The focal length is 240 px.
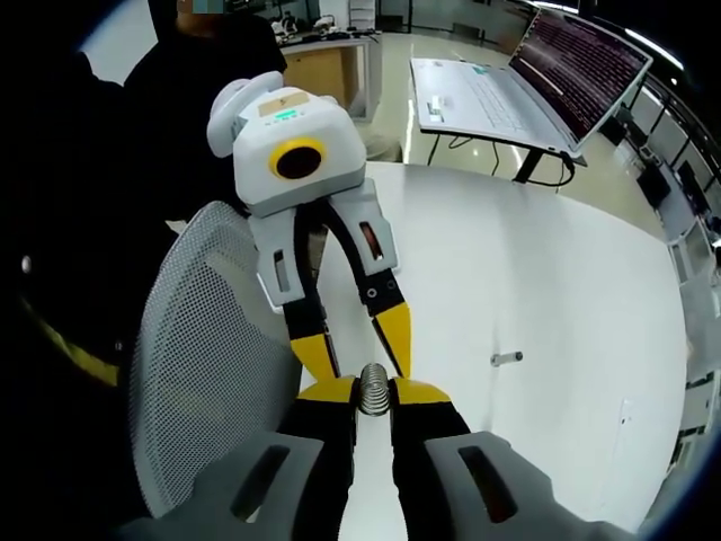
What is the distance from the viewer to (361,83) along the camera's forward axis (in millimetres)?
1646

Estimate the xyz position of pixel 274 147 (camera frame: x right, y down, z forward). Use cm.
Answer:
(-4.1, -5.5, 8.5)

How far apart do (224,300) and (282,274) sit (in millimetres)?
120

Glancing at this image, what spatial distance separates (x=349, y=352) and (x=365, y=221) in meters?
0.184

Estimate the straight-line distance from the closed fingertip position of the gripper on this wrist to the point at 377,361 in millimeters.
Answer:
154

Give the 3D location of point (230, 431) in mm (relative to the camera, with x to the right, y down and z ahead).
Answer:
(-160, 178, 194)

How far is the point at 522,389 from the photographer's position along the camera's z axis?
24.6cm

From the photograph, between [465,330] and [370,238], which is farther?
[465,330]

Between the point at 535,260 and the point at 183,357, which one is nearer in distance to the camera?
the point at 183,357

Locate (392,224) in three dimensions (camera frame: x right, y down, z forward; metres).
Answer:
(0.033, -0.075, 0.351)

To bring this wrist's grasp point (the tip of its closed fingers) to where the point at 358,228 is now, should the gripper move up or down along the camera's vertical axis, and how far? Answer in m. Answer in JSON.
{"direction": "up", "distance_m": 0.091}

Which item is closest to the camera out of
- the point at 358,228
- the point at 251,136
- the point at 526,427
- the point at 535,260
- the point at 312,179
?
the point at 251,136

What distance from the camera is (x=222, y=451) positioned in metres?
0.175

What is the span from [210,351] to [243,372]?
0.170ft

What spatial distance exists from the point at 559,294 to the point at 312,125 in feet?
1.319

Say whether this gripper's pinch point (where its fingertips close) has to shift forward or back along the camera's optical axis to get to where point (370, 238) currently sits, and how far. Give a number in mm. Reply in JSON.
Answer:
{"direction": "forward", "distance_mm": 21}

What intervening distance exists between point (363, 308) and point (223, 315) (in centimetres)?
16.9

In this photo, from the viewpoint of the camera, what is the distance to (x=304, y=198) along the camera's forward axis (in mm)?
131

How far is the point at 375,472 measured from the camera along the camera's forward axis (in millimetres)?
214

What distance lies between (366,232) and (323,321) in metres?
0.060

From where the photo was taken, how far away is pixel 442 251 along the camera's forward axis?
13.01 inches

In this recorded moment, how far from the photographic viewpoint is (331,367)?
5.28 inches

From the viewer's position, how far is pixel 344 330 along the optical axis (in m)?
0.290

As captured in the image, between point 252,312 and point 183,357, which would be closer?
point 183,357

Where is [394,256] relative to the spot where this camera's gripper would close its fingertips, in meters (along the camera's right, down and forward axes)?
(0.011, -0.073, 0.020)

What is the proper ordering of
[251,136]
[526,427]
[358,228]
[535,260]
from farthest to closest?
[535,260] > [526,427] > [358,228] > [251,136]

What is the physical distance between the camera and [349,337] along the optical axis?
286 millimetres
